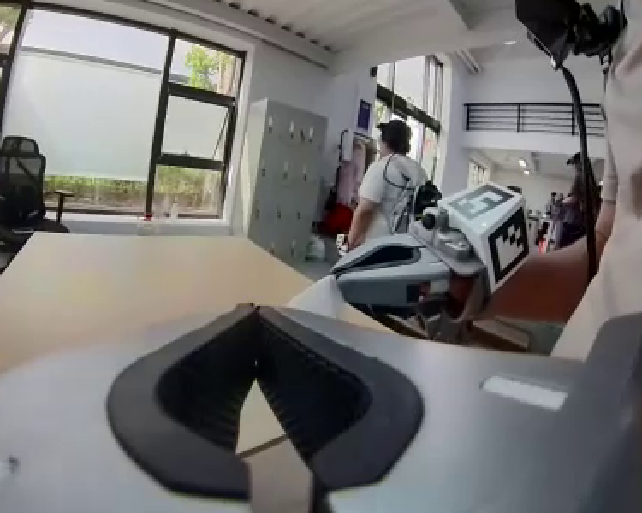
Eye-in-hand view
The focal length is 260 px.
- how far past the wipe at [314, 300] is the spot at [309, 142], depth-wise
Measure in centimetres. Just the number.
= 267
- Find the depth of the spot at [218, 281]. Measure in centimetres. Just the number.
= 87
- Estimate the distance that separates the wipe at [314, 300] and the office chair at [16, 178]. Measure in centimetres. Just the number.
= 261
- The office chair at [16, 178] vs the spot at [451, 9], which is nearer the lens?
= office chair at [16, 178]
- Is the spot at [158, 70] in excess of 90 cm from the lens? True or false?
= True
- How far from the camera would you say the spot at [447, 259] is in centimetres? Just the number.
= 25
